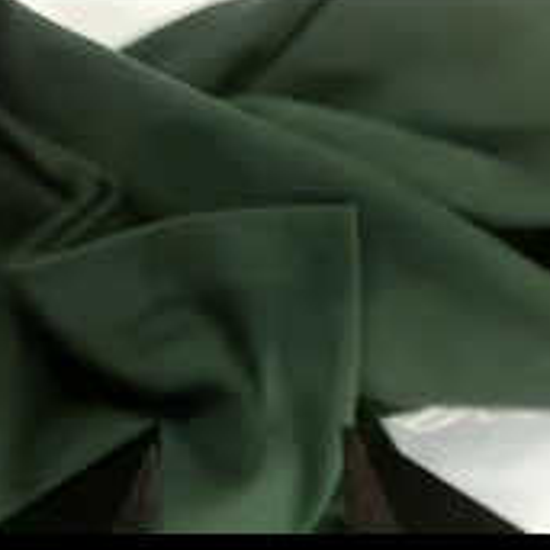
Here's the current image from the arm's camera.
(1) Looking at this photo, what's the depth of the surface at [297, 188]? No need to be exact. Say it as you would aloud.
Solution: twenty centimetres
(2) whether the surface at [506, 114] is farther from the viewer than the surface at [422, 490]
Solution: yes
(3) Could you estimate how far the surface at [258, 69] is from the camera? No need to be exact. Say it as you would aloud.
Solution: twenty-two centimetres
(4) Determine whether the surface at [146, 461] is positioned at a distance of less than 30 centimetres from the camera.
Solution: yes
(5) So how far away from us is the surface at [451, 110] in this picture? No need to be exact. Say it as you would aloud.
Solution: twenty-three centimetres
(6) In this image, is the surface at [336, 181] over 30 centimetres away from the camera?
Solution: no
